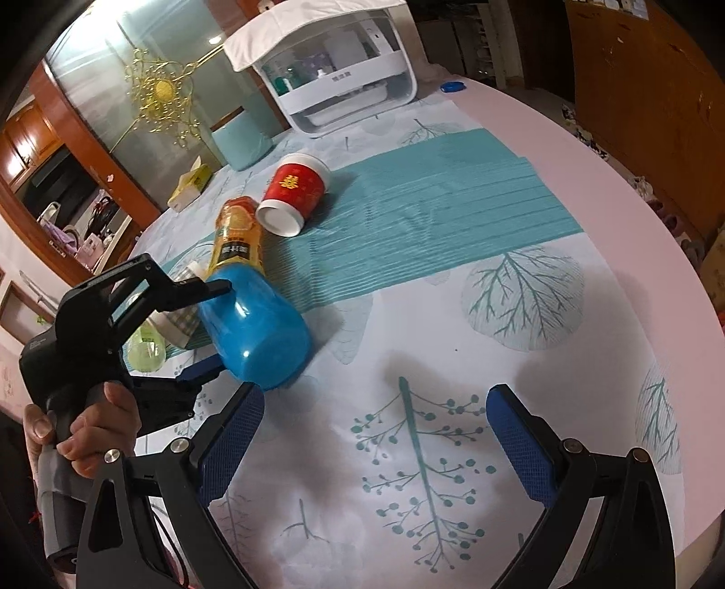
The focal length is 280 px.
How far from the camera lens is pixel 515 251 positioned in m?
0.21

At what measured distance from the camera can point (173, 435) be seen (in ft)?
0.75

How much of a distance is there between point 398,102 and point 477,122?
23.1 centimetres

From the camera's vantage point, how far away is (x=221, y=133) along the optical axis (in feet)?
1.69

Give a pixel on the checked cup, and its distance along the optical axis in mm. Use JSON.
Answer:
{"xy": [181, 317], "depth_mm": 269}

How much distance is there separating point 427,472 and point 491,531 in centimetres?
6.0

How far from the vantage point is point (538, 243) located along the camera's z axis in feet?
0.67

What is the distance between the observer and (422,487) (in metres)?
0.14

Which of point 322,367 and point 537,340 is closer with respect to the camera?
point 537,340

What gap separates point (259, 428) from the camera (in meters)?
0.20

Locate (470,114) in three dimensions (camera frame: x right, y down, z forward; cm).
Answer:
(16.7, -32.9, 37.2)

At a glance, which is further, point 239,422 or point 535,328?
point 535,328

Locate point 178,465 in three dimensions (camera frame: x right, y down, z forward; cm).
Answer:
(-5.6, 4.6, 5.7)

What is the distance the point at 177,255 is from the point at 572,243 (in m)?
0.64

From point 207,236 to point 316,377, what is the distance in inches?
15.72

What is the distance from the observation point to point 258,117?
684mm

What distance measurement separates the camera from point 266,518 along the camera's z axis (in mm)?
159
